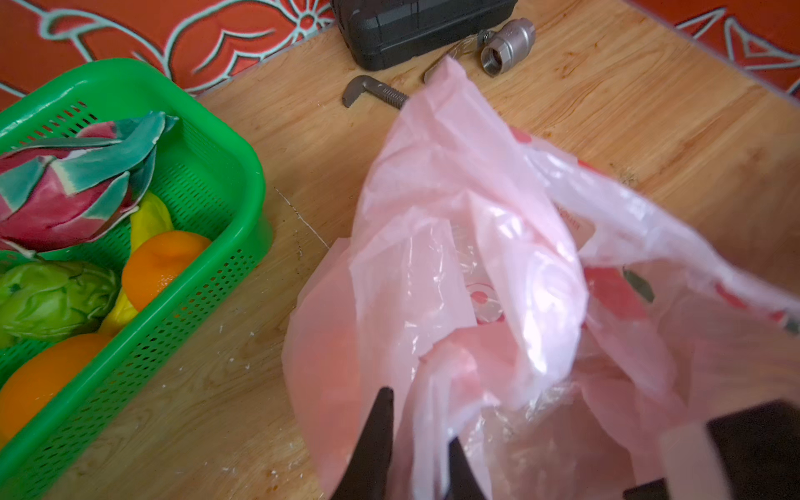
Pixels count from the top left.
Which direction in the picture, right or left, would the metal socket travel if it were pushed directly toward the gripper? Left
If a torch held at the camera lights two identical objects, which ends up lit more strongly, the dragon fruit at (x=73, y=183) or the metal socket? The dragon fruit
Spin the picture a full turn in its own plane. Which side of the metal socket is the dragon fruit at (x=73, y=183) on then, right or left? Left
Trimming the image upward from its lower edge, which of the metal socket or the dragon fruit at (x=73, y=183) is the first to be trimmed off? The dragon fruit
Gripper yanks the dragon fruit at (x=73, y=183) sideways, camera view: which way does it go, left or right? Right
